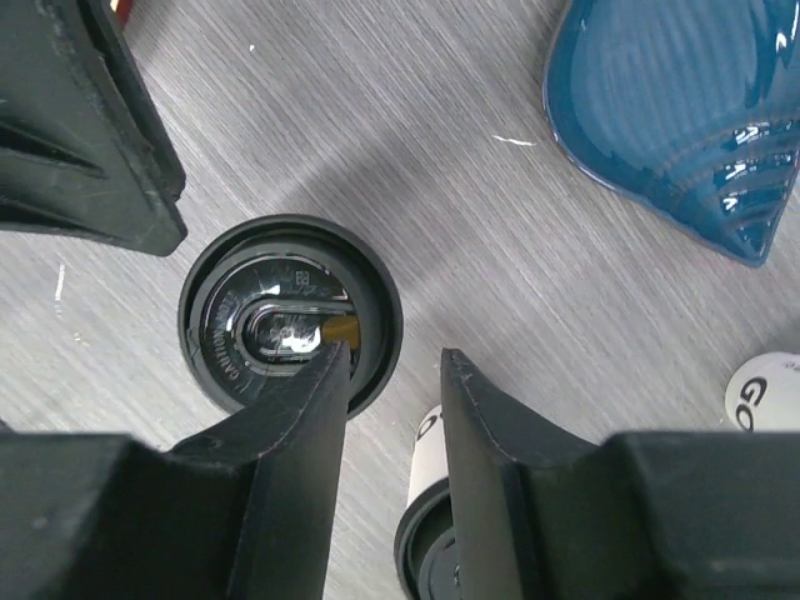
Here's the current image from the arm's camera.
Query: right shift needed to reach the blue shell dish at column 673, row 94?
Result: yes
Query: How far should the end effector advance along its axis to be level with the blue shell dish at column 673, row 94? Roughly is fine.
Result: about 7 inches
